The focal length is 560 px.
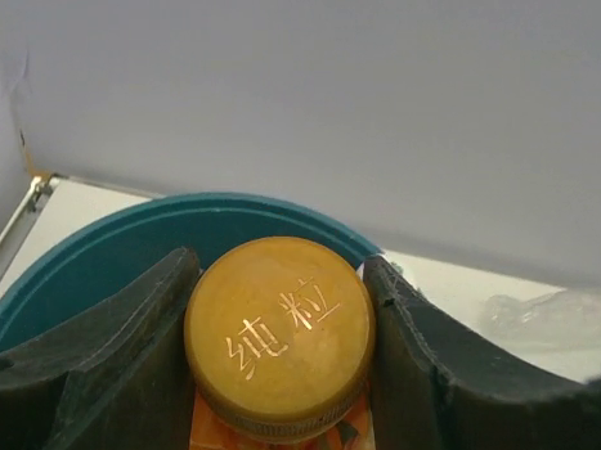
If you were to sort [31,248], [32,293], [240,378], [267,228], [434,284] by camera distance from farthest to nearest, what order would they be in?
[434,284] → [31,248] → [267,228] → [32,293] → [240,378]

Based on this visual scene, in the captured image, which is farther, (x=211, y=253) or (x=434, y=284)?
(x=434, y=284)

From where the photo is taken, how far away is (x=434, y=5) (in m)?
0.451

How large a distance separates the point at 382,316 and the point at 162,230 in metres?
0.253

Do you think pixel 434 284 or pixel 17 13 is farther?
pixel 434 284

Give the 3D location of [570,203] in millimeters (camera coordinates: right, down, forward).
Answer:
(293, -23, 601)

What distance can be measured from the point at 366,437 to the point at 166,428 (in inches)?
1.66

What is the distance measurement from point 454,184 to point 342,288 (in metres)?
0.523

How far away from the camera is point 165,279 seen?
0.118 m

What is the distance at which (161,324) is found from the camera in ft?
0.336

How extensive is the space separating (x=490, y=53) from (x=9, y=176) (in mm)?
538

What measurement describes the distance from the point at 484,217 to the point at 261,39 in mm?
325

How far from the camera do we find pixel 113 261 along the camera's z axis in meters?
0.324

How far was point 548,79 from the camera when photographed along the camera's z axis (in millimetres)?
488

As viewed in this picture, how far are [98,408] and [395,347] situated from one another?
47 mm

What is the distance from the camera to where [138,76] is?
551mm

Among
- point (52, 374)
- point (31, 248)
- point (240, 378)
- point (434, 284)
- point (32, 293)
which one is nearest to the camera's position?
point (52, 374)

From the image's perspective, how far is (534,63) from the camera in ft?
1.569

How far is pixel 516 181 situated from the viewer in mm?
588

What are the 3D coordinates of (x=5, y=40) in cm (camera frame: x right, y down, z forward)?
(-29.2, -18.3, 54.0)

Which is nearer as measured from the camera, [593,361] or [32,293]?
[32,293]

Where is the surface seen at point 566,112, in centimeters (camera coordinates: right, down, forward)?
(24.8, -10.5, 51.2)

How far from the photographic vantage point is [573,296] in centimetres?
68.9
